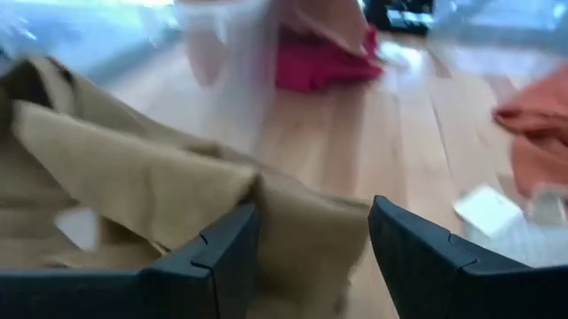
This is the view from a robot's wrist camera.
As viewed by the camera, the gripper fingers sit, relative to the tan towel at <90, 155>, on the right.
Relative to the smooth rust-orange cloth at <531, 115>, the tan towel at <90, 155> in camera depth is closer.
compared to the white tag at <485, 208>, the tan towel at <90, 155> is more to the left in this shot.
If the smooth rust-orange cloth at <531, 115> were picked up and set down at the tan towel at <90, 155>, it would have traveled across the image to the left.
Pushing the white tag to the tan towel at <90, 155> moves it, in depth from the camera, closer
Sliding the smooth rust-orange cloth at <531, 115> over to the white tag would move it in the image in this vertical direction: down.
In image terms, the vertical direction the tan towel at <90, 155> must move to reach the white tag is down.
